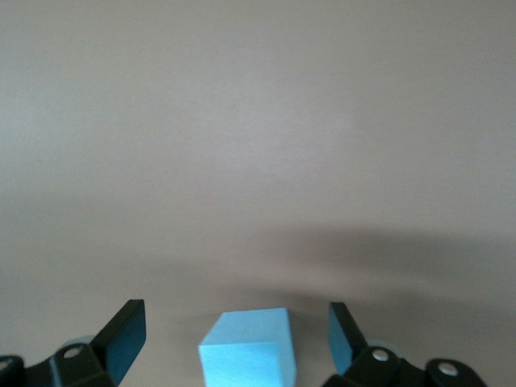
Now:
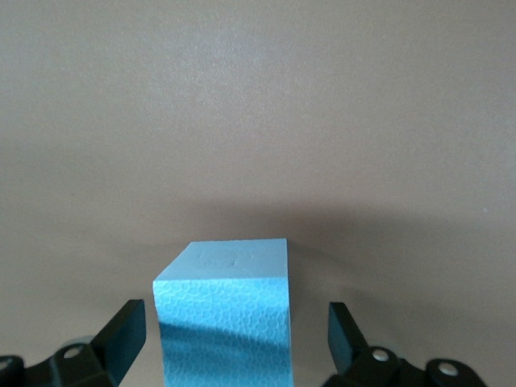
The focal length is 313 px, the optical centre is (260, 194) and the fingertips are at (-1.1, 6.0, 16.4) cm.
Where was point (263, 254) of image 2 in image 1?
[267, 322]
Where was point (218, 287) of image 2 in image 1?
[237, 350]
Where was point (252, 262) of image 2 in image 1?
[259, 329]
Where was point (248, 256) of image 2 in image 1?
[258, 324]
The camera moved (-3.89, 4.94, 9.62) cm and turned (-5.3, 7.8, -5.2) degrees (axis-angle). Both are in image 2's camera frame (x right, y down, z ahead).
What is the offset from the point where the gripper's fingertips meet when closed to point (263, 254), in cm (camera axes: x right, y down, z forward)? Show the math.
In image 1: (267, 322)
Lens distortion: small
Without the rotation = (267, 322) rotated by (5.3, -7.8, 5.2) degrees = (215, 288)
Shift in x = 215 - 263 = -48 px
Pixels from centre = 215 - 260 = -45 px
Depth = (focal length * move right - pixels from centre * move ahead) / shift = (313 * (-3.89) - (-45) * 9.62) / (-48) = (-1217.57 - (-432.9)) / (-48) = -784.67 / (-48) = 16.3 cm
Right of the camera = (x - centre x) * depth / focal length = (263 - 260) * 16.3 / 313 = 0.2 cm
Down from the camera = (y - centre y) * depth / focal length = (254 - 194) * 16.3 / 313 = 3.1 cm
From the fingertips = (right, down, depth) - fingertips = (0.2, 3.1, 16.3) - (-1.1, 6.0, 16.4) = (1.3, -2.9, -0.1) cm
Is that point where the fingertips would close? no
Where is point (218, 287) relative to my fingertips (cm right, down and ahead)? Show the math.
In image 1: (237, 350)
Lens distortion: small
Without the rotation = (237, 350) rotated by (5.3, -7.8, 5.2) degrees = (183, 314)
Shift in x = 183 - 218 = -35 px
Pixels from centre = 183 - 260 = -77 px
Depth = (focal length * move right - pixels from centre * move ahead) / shift = (313 * (-3.89) - (-77) * 9.62) / (-35) = (-1217.57 - (-740.74)) / (-35) = -476.83 / (-35) = 13.6 cm
Right of the camera = (x - centre x) * depth / focal length = (218 - 260) * 13.6 / 313 = -1.8 cm
Down from the camera = (y - centre y) * depth / focal length = (287 - 194) * 13.6 / 313 = 4.0 cm
From the fingertips = (right, down, depth) - fingertips = (-1.8, 4.0, 13.6) - (-1.1, 6.0, 16.4) = (-0.7, -2.0, -2.8) cm
Is that point where the fingertips would close? no
